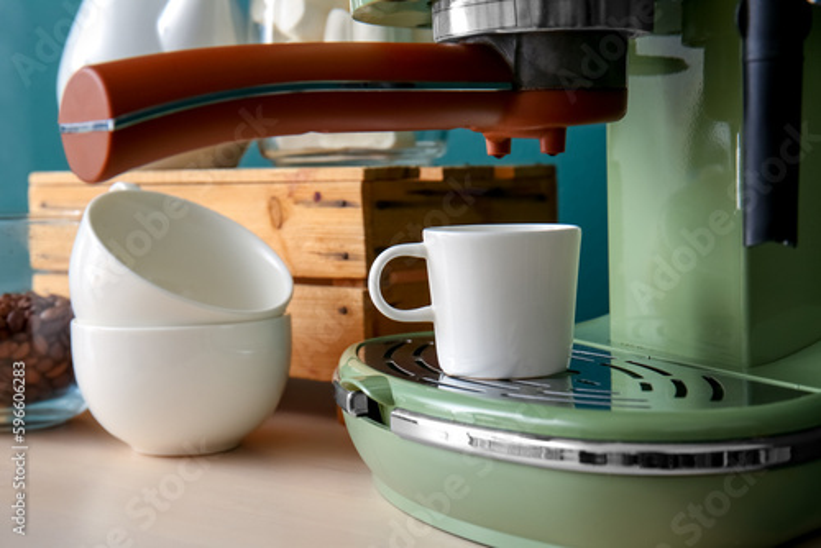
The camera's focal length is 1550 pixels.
Between the white ceramic bowl at pixel (171, 264) and the chrome drip tray grid at pixel (582, 379), the one that comes first in depth is the chrome drip tray grid.
Side to side, the width of the white espresso cup is about 0.077 m.
From where the picture was taken, the white espresso cup is about 0.570 m away.
